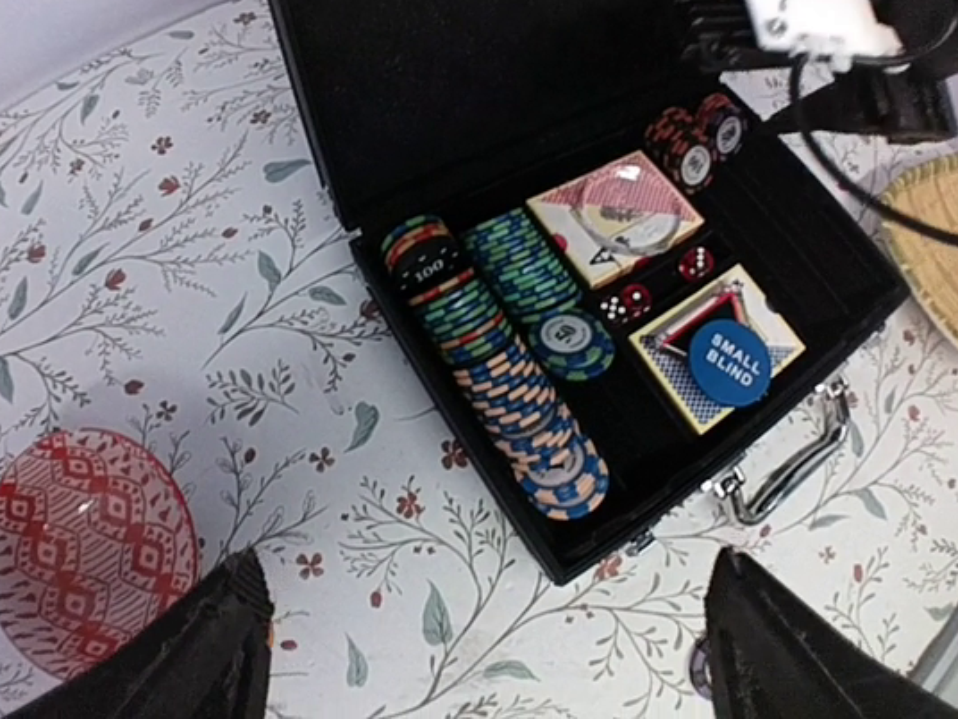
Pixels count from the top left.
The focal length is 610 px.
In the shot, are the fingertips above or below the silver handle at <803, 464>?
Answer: below
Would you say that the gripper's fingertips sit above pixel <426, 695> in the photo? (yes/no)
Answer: yes
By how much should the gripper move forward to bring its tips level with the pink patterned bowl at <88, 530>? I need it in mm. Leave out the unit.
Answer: 106
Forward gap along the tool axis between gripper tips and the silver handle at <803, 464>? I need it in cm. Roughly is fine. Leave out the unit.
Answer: 17
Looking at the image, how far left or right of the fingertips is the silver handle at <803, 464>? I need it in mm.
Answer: right 179
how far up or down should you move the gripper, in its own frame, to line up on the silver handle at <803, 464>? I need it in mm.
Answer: down 138
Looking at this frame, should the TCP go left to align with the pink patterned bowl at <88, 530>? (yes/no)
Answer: yes
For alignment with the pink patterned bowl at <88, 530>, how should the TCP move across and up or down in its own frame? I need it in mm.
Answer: left 203; down 133
